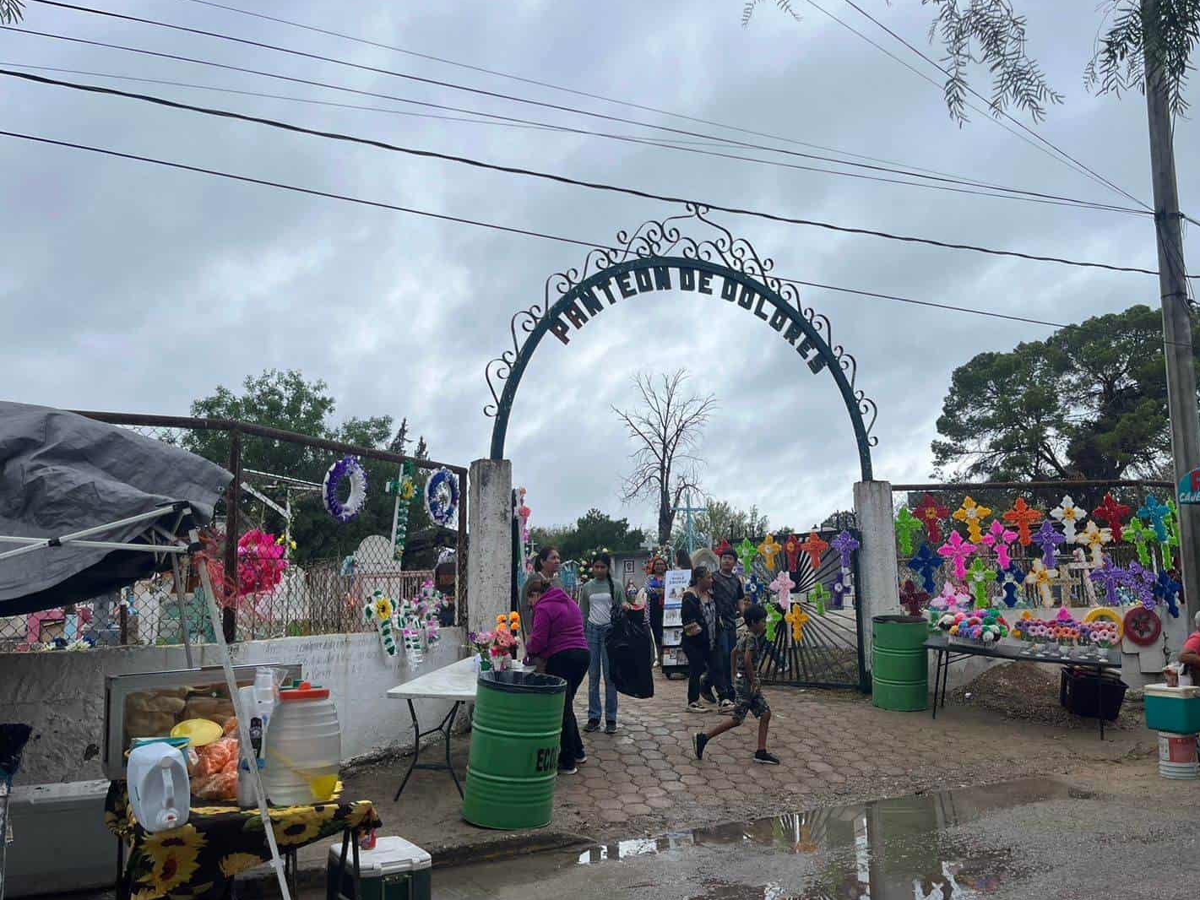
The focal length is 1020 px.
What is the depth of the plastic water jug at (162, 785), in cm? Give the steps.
Edge pixels: (158, 739), (158, 832)
True size ≈ 35.6 cm
Size in pixels = 832 - 739 = 93 px
Distance = focal length · true size / size in pixels = 1020 · 35.6 / 93 = 390.5 cm
